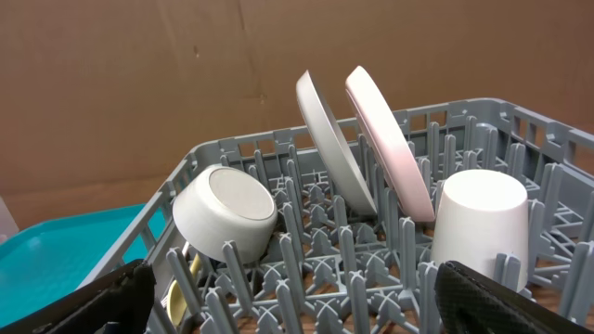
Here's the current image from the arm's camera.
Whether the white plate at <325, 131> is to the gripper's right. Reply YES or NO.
YES

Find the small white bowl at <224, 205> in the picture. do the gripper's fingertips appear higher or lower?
In the picture, the gripper's fingertips appear lower than the small white bowl at <224, 205>.

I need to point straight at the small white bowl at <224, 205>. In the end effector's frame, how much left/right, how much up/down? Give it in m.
Move 0.070 m to the left and 0.088 m down.

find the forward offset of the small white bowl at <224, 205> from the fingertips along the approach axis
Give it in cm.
About 18.2 cm along the axis.

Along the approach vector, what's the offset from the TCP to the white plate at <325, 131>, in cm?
The white plate at <325, 131>: 19.2 cm.

